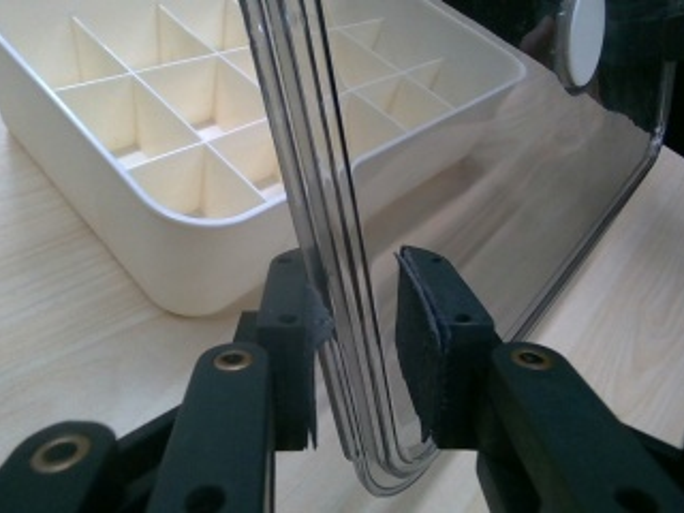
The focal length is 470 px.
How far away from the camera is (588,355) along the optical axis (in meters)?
0.289

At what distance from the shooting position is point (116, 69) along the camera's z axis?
0.249m

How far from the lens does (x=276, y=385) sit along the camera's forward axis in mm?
76

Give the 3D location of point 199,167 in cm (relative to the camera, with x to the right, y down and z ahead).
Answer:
(-7.2, -4.5, 23.0)

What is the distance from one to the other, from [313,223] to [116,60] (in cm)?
22.8

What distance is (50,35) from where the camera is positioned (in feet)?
0.827

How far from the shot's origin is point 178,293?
198 millimetres

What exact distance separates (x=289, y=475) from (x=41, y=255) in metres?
0.154

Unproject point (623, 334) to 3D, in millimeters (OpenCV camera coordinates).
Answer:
(181, 51, 310)

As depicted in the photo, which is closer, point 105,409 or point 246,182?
point 105,409

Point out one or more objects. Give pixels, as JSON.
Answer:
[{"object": "box", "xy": [169, 140]}]

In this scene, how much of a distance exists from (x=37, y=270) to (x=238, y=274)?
0.317 ft

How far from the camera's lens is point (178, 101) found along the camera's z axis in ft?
0.907

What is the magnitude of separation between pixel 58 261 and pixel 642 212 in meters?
0.447

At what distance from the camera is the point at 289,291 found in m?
0.087

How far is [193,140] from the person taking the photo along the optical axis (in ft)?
0.754

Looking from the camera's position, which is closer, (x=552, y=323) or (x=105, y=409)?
(x=105, y=409)

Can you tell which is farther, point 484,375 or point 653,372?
point 653,372
